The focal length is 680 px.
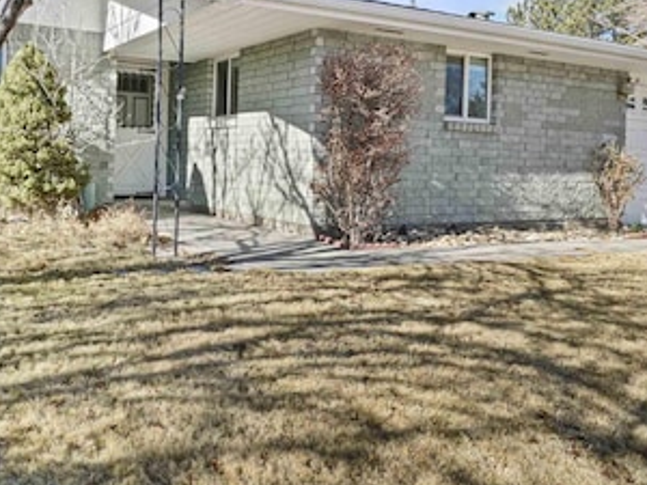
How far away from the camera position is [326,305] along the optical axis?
572cm

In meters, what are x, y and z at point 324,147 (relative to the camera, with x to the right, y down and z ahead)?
(-0.01, -1.27, 9.10)

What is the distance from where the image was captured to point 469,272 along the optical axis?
24.5 ft

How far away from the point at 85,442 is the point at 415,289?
3857 millimetres

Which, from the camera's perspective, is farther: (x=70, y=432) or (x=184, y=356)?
(x=184, y=356)

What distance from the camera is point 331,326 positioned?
513 cm

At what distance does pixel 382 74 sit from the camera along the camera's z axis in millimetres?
8390

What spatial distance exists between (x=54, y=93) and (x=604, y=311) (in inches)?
270

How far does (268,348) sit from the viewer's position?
456cm

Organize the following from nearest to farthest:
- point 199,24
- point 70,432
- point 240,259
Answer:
point 70,432, point 240,259, point 199,24

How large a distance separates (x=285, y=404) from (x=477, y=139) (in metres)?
8.14

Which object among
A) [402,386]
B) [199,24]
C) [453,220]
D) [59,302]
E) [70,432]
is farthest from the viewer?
[453,220]

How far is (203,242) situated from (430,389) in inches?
194

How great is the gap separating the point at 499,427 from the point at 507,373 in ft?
2.56

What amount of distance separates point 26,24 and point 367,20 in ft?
17.4

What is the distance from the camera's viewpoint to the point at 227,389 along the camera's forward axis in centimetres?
387

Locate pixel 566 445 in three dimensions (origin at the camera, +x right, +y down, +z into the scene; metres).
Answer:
(1.14, 0.96, 3.72)

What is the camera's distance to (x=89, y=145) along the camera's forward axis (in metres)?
10.6

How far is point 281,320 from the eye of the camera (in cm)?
519

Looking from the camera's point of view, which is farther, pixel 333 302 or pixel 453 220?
pixel 453 220

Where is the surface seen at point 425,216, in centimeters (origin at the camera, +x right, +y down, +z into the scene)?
(145, -42, 1057)

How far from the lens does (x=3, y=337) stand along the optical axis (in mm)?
4358
